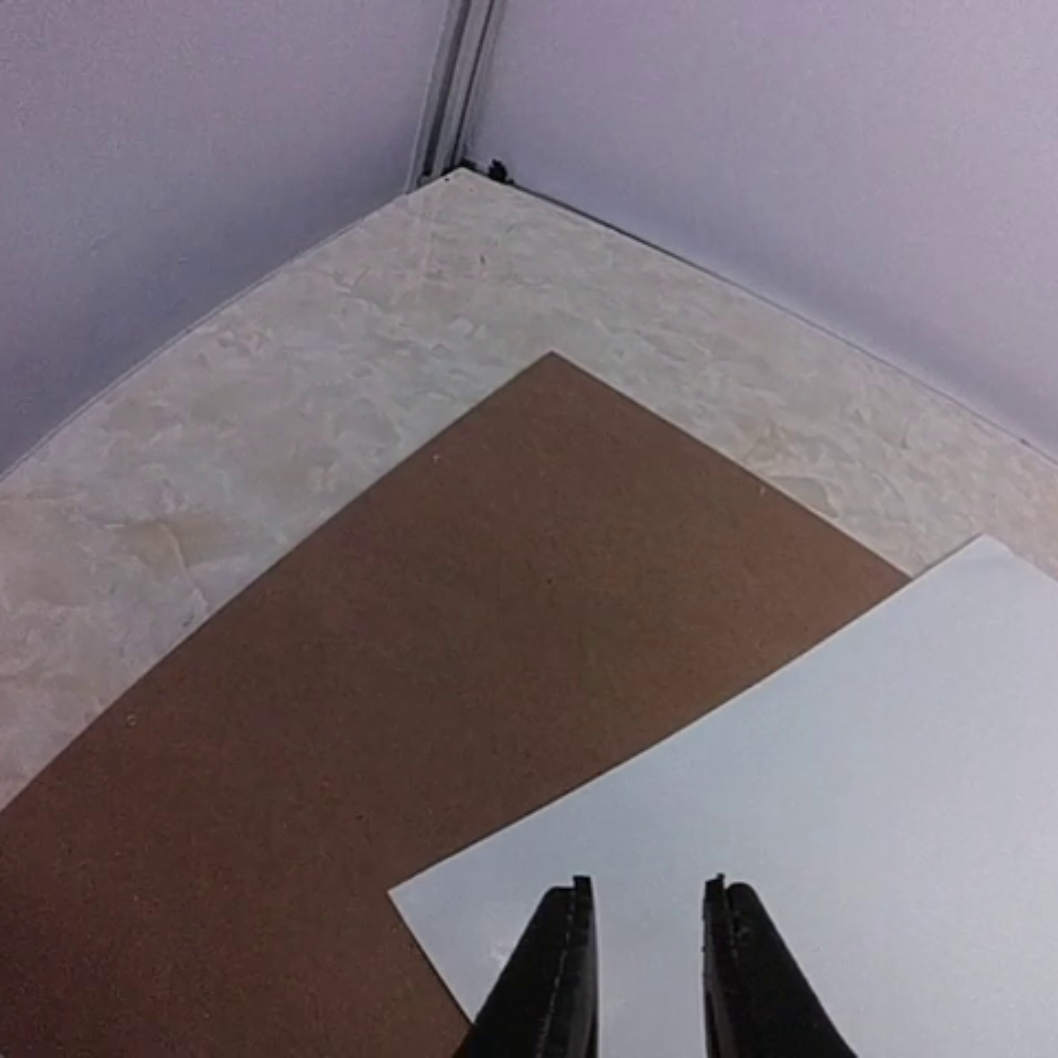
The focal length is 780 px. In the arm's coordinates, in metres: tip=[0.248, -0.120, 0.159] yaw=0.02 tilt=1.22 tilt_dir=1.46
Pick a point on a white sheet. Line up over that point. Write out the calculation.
White sheet: pixel (997, 858)
Spot straight below the gripper: (474, 1021)
Offset right in the image ≈ 0.221 m
Offset up in the image ≈ 0.068 m
Image right, in the arm's axes = (cos(yaw), sin(yaw)) = (cos(0.02), sin(0.02)) = (1.000, 0.020)
Image up, in the arm's axes = (-sin(yaw), cos(yaw)) = (-0.020, 1.000)
Move = offset right × image right + offset up × image up = 0.221 × (1.000, 0.020) + 0.068 × (-0.020, 1.000) = (0.220, 0.072) m
Target = tip + move = (0.248, -0.120) + (0.220, 0.072) = (0.468, -0.048) m
Length of the move = √(0.220² + 0.072²) = 0.231 m
Already lined up (within 0.02 m)? 0.231 ≥ 0.02, so no
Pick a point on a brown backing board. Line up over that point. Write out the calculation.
Brown backing board: pixel (565, 578)
Spot straight below the gripper: (474, 1021)
Offset right in the image ≈ 0.022 m
Offset up in the image ≈ 0.180 m
Image right, in the arm's axes = (cos(yaw), sin(yaw)) = (cos(0.02), sin(0.02)) = (1.000, 0.020)
Image up, in the arm's axes = (-sin(yaw), cos(yaw)) = (-0.020, 1.000)
Move = offset right × image right + offset up × image up = 0.022 × (1.000, 0.020) + 0.180 × (-0.020, 1.000) = (0.018, 0.180) m
Target = tip + move = (0.248, -0.120) + (0.018, 0.180) = (0.266, 0.060) m
Length of the move = √(0.018² + 0.180²) = 0.181 m
Already lined up (within 0.02 m)? 0.181 ≥ 0.02, so no
